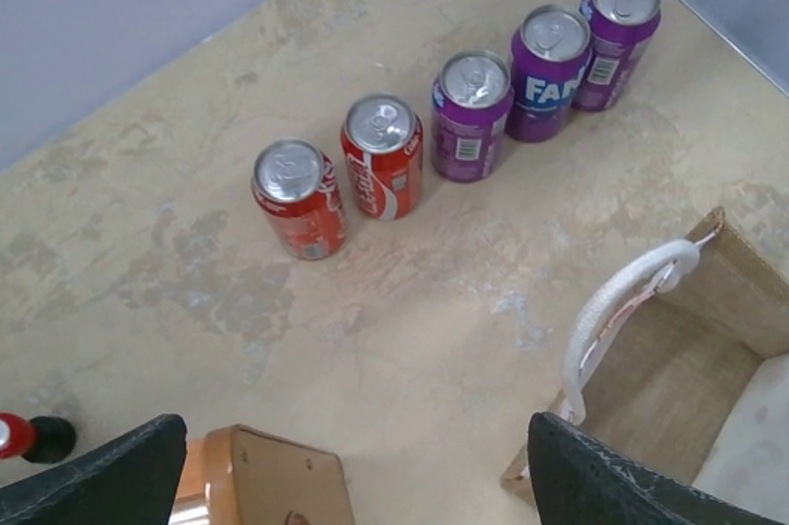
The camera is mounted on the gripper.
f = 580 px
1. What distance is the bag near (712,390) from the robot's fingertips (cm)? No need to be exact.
Around 44 centimetres.
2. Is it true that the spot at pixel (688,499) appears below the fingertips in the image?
Yes.
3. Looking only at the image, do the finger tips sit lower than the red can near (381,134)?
Yes.
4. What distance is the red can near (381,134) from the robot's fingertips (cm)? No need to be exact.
Around 33 centimetres.
